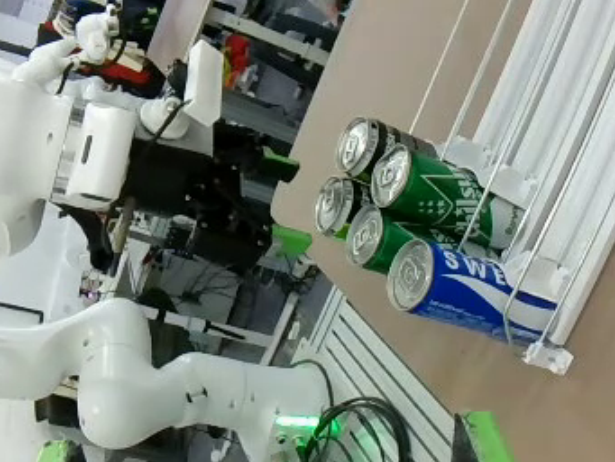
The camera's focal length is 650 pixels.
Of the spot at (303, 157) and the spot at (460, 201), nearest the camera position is the spot at (460, 201).
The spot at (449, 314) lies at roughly 450 millimeters from the camera.
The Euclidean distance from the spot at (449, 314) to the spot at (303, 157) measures 637 millimeters.
